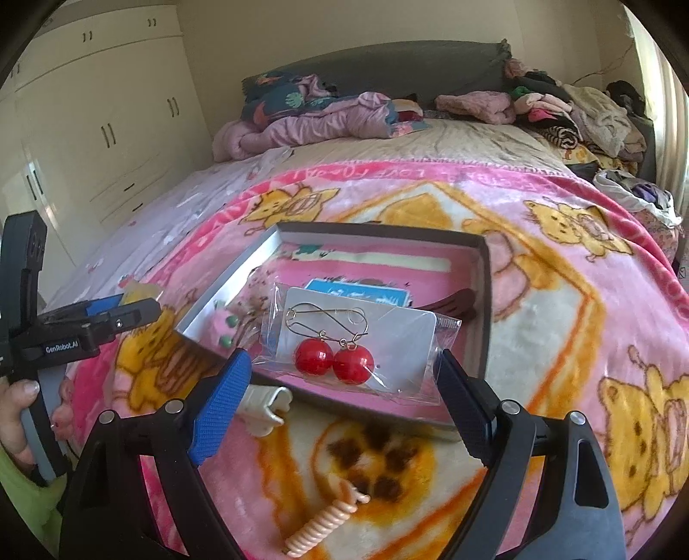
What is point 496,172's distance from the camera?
0.529 m

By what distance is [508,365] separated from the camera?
0.627 feet

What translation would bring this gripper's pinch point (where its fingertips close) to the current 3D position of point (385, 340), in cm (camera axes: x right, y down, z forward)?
(1.7, -1.2, -1.9)

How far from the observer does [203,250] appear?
18.43 inches

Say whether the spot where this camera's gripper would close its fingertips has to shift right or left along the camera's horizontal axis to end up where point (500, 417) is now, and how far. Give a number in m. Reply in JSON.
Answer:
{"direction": "right", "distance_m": 0.049}

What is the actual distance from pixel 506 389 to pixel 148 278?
2.018 feet

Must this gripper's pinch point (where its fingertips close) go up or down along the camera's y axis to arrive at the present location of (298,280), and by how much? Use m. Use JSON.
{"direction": "up", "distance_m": 0.041}

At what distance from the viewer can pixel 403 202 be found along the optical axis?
45.8cm

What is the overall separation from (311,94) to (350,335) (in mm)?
1556

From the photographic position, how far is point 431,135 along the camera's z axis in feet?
3.169

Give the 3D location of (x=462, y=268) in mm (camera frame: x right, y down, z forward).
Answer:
(145, -18, 295)

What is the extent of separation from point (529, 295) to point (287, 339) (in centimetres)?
26.5

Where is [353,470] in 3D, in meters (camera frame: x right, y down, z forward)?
(0.009, 0.137, 0.159)

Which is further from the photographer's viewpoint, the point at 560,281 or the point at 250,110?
the point at 250,110

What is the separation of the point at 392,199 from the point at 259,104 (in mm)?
1212

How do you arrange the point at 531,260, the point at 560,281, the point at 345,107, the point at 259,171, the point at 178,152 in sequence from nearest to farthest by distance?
1. the point at 560,281
2. the point at 531,260
3. the point at 259,171
4. the point at 345,107
5. the point at 178,152

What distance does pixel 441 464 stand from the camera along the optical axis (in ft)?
0.483

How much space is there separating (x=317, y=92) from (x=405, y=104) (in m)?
0.604

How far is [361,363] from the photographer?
104 millimetres

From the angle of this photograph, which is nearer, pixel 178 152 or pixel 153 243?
pixel 153 243

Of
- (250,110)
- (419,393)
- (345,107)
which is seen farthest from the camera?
(250,110)

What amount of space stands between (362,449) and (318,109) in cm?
141.5

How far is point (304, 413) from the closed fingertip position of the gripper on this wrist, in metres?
0.105

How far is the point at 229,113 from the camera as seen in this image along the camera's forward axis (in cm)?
210.9

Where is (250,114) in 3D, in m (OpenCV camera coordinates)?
(-0.518, -0.959, 1.220)

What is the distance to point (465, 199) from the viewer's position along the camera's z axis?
43.6 cm

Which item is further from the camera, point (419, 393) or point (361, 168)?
point (361, 168)
